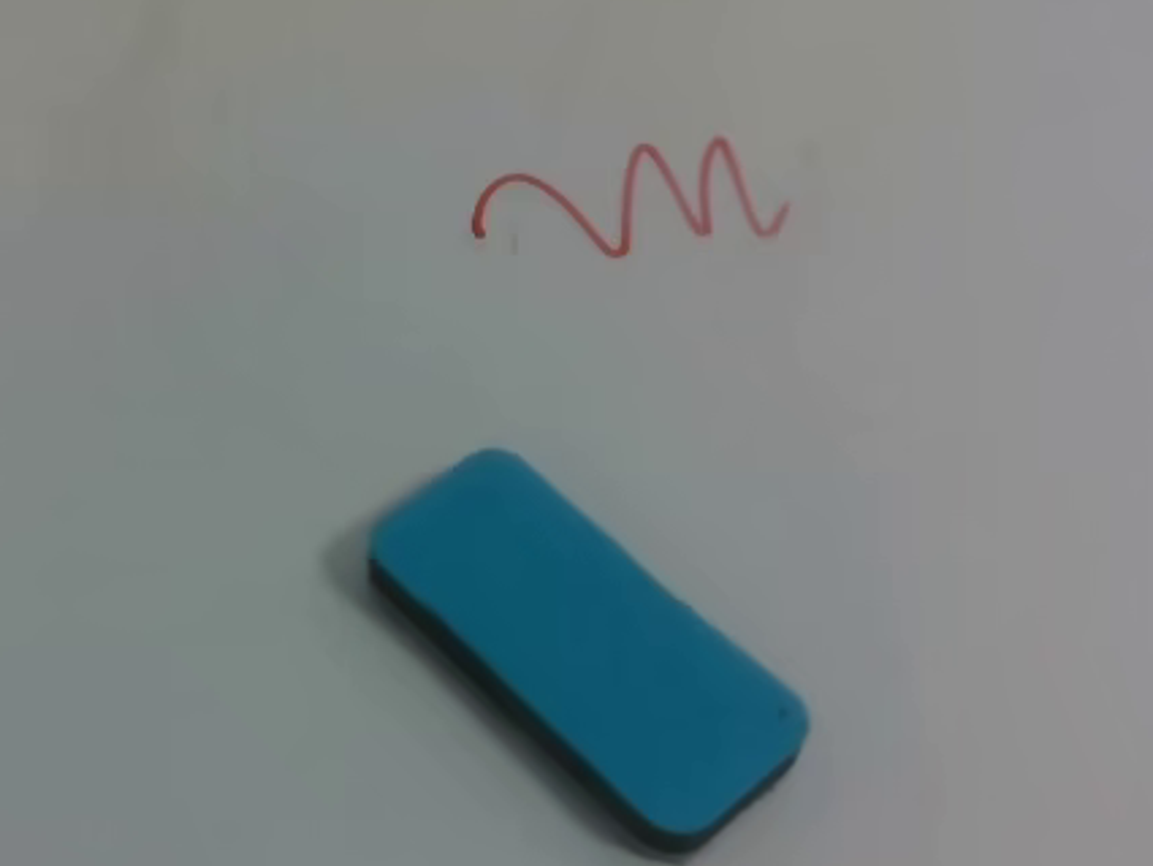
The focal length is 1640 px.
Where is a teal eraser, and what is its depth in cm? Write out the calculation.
Location: (590, 647)
Endpoints: (422, 489), (753, 802)
Span in the image = √((753 - 422)² + (802 - 489)²) = 456 px
Real span ≈ 11.0 cm
Distance = focal length · real span / span in the image = 1640 · 11.0 / 456 = 39.6 cm
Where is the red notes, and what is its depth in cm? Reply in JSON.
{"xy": [628, 202], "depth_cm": 47.5}
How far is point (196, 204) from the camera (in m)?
0.47
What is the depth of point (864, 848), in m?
0.37
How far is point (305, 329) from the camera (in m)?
0.45
